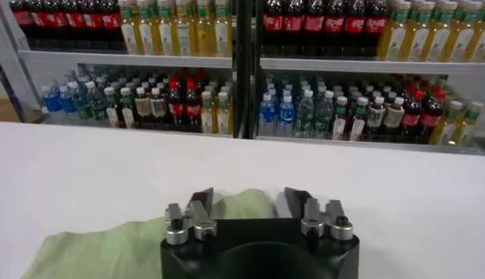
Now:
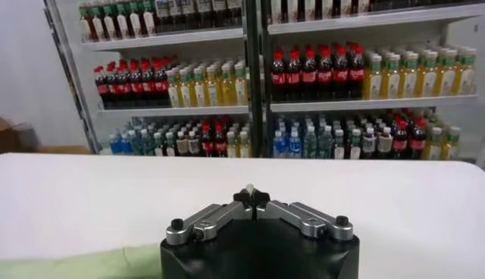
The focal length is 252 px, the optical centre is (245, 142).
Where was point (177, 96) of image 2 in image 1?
[135, 38]
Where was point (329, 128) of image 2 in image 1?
[330, 94]
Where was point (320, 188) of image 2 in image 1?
[410, 226]
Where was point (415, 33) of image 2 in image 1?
out of view
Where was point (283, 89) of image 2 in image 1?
[279, 39]
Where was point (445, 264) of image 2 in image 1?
out of view
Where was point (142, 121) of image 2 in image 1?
[90, 71]
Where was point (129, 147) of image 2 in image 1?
[71, 105]
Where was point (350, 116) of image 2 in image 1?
[352, 81]
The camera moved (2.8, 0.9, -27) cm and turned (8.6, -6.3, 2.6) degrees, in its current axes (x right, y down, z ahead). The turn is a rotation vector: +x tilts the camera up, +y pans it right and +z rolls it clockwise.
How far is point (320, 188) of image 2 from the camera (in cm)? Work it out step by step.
Match in image 1: (410, 226)
Lens distortion: small
Corrected for the turn = (410, 226) rotated by (-8.6, 6.3, -2.6) degrees = (471, 271)
Parallax in x = 471 − 320 = 151 px
Pixels from centre = 471 − 245 = 226 px
Depth = (focal length × move right − pixels from centre × move ahead) / parallax = (252 × 2.8 − 226 × (-27)) / 151 = (705.6 − (-6102)) / 151 = 6807.6 / 151 = 45.1 cm
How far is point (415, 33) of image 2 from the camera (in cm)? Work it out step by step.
Match in image 1: out of view, so can't triangulate
Depth by eye ≈ 131.6 cm
